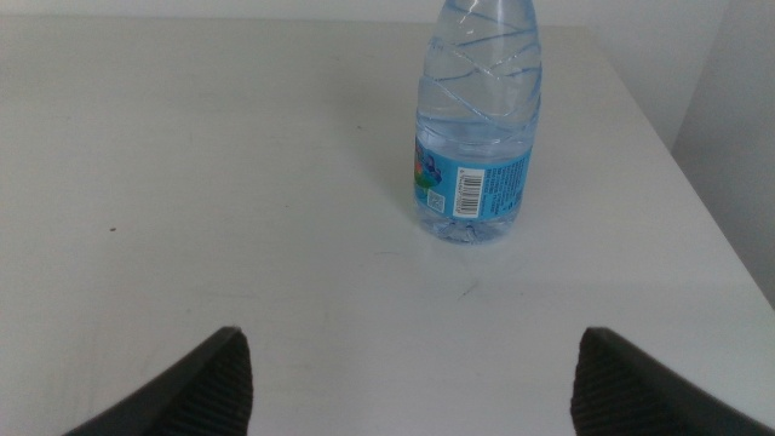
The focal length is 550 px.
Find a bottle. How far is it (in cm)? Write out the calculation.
Location: (480, 80)
Endpoints: (416, 118), (536, 124)
Apparent span = √((536 - 416)² + (124 - 118)²) = 120 px
Real span ≈ 6.0 cm
Distance from the camera = focal length · real span / apparent span = 550 · 6.0 / 120 = 27.5 cm
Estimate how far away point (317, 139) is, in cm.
40.3
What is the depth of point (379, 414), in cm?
23.8
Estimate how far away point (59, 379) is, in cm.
24.9
